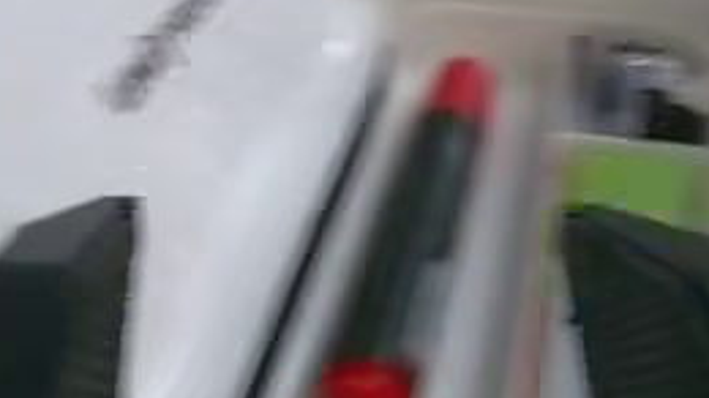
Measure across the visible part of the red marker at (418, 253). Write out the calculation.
True span ≈ 1.7 cm
Opposite edges: (373, 239), (448, 262)
Span in the image = √((448 − 373)² + (262 − 239)²) = 78 px
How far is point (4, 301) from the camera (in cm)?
7.7
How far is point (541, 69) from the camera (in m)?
0.307
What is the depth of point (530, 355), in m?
0.221
